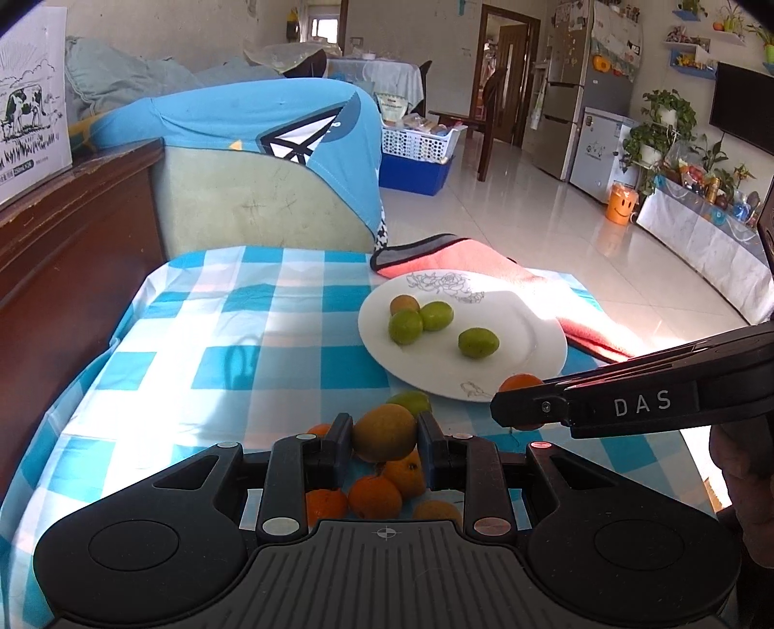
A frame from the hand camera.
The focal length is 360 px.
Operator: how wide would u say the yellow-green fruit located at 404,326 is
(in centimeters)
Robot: 3.1cm or so.
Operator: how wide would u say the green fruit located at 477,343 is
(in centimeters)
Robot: 3.7cm or so.
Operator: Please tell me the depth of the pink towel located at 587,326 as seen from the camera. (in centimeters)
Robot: Estimated at 34.9cm.
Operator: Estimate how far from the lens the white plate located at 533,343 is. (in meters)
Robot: Its depth is about 0.335m.
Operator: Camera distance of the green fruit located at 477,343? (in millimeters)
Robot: 308mm.
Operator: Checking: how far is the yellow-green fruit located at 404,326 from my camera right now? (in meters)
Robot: The camera is 0.318m from the yellow-green fruit located at 404,326.
